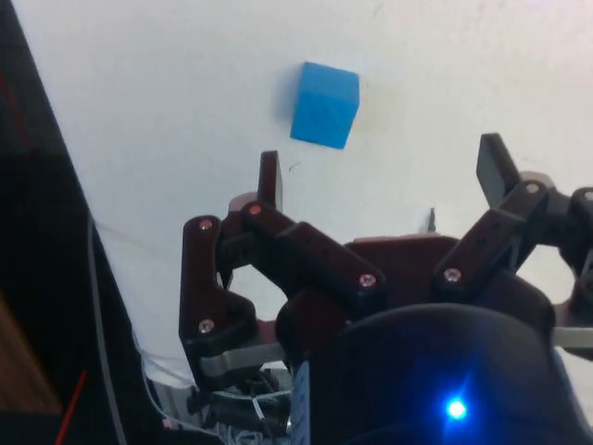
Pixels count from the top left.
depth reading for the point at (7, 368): 167.0 cm
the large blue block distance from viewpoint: 45.7 cm
